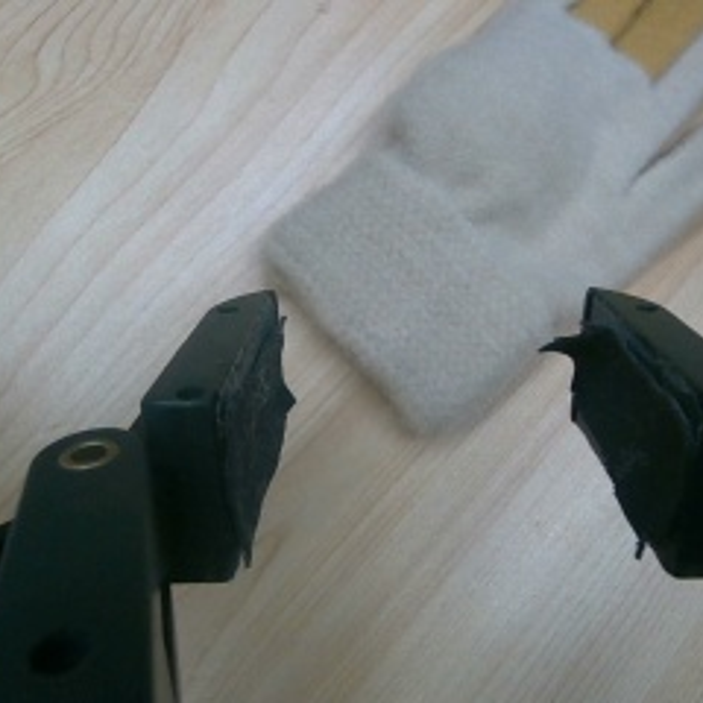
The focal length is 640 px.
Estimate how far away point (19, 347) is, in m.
0.17
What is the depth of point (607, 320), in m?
0.10
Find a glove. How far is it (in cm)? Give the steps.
Location: (516, 194)
Opposite edges: (436, 56), (630, 276)
Span in pixels = sqrt((630 - 436)**2 + (276 - 56)**2) = 293 px
Real span ~ 8.8 cm
Depth = focal length * real span / span in pixels = 640 * 8.8 / 293 = 19.2 cm
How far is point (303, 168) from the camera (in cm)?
19.8
